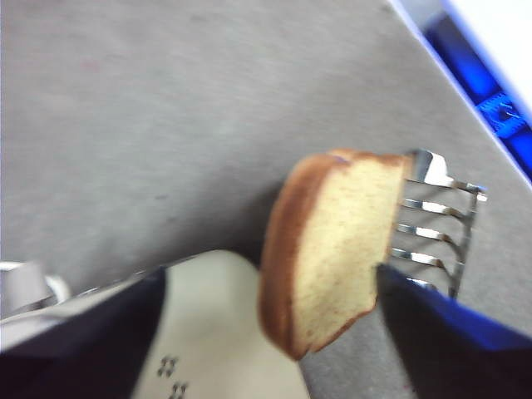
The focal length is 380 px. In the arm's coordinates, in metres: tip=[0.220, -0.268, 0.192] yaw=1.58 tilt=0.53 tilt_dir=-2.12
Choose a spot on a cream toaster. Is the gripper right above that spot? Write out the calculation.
Cream toaster: pixel (216, 324)
Going straight down, the gripper lands at: (327, 255)
Gap right in the image ≈ -0.078 m
Gap up in the image ≈ -0.054 m
Image right, in the arm's axes = (cos(yaw), sin(yaw)) = (cos(1.58), sin(1.58)) = (-0.009, 1.000)
Image up, in the arm's axes = (-sin(yaw), cos(yaw)) = (-1.000, -0.009)
Move = gap right · image right + gap up · image up = -0.078 · (-0.009, 1.000) + (-0.054) · (-1.000, -0.009) = (0.055, -0.078) m
Goal = tip + move = (0.220, -0.268) + (0.055, -0.078) = (0.275, -0.346) m
Distance to move = √(0.055² + (-0.078)²) = 0.095 m
Lined up (within 0.02 m)? 0.095 ≥ 0.02, so no
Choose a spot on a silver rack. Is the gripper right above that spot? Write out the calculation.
Silver rack: pixel (430, 233)
Going straight down, the gripper lands at: (327, 255)
Gap right in the image ≈ 0.033 m
Gap up in the image ≈ -0.008 m (measured parallel to the ground, though from here the point appears above the landing spot)
Image right, in the arm's axes = (cos(yaw), sin(yaw)) = (cos(1.58), sin(1.58)) = (-0.009, 1.000)
Image up, in the arm's axes = (-sin(yaw), cos(yaw)) = (-1.000, -0.009)
Move = gap right · image right + gap up · image up = 0.033 · (-0.009, 1.000) + (-0.008) · (-1.000, -0.009) = (0.008, 0.033) m
Goal = tip + move = (0.220, -0.268) + (0.008, 0.033) = (0.228, -0.235) m
Distance to move = √(0.008² + 0.033²) = 0.034 m
Lined up (within 0.02 m)? 0.034 ≥ 0.02, so no
